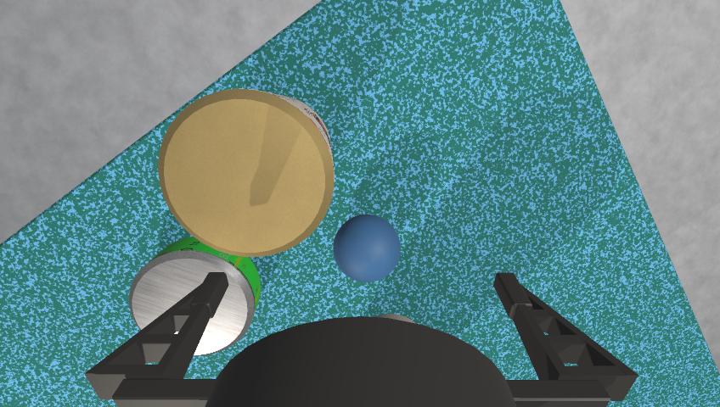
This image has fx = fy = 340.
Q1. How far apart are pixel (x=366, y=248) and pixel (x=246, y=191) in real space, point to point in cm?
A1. 10.2

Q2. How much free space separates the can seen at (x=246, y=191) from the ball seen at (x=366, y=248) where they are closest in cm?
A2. 3.1

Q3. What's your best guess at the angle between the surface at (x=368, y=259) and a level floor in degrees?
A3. 6

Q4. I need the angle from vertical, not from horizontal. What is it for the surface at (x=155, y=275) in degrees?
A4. 90

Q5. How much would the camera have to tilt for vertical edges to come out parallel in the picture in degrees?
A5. 73

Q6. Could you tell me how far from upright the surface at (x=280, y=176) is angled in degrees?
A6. 90

